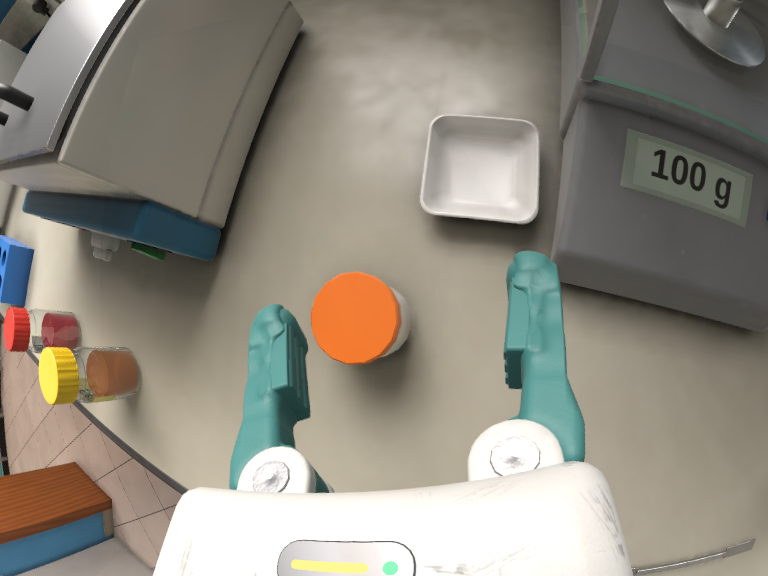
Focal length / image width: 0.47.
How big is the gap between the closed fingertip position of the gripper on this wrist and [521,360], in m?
0.051

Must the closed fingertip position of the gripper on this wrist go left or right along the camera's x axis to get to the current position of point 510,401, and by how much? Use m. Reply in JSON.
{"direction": "right", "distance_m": 0.080}

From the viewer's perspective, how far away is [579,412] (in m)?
0.063

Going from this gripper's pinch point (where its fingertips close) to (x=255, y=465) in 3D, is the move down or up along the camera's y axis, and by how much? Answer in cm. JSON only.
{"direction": "down", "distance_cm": 3.4}

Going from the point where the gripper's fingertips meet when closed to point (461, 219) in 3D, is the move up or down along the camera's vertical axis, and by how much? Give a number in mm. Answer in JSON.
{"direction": "up", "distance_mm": 54}

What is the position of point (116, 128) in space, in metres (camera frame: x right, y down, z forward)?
(-0.165, -0.098, 0.165)

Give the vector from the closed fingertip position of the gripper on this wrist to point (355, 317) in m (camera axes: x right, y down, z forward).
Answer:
(-0.022, 0.012, 0.086)

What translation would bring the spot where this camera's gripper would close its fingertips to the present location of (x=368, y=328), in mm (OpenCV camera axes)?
(-14, 18, 83)

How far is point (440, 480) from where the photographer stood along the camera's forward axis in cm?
23.1

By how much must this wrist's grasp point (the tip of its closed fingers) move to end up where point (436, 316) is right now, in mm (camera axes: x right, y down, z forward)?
(31, 14, 123)

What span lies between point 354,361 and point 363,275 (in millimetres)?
50

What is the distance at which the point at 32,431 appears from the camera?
182.2cm

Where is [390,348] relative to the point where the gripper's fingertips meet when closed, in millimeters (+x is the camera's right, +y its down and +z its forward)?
(-1, 32, 99)

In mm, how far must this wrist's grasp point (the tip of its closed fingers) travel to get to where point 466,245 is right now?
139

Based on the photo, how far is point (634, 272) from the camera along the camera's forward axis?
7.26 inches

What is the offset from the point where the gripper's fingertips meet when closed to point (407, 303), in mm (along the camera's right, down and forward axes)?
(11, 5, 130)

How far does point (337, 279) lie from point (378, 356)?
52 mm

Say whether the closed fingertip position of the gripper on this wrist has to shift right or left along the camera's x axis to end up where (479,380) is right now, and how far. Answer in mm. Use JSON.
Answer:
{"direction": "right", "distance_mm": 59}

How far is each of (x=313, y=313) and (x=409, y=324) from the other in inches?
2.62

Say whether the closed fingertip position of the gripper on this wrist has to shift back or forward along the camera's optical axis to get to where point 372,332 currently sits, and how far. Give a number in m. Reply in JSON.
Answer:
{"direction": "forward", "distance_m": 0.082}
